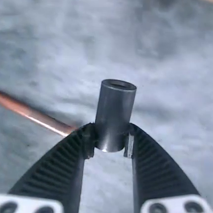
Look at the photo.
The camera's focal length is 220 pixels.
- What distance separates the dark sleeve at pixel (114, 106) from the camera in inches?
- About 4.3 in
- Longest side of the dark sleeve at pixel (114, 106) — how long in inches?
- About 1.5 in
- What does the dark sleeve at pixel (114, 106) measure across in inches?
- About 0.7 in
